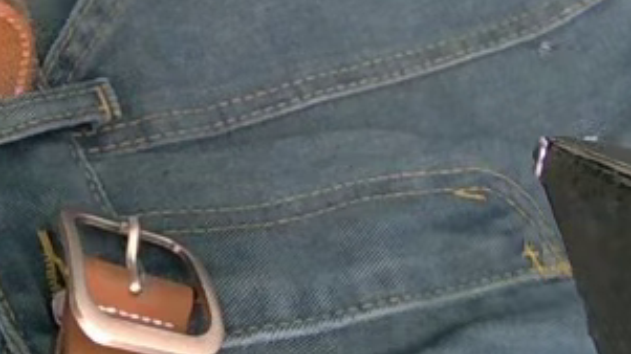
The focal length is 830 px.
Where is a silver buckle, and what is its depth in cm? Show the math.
Position in the image: (191, 348)
Edge pixels: (67, 275), (216, 300)
Apparent size = sqrt((216 - 67)**2 + (300 - 275)**2) = 151 px
Actual size ~ 3.5 cm
Distance from the camera = focal length * actual size / apparent size = 830 * 3.5 / 151 = 19.2 cm
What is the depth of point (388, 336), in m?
0.224
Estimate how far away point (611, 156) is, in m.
0.089
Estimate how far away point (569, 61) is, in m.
0.289
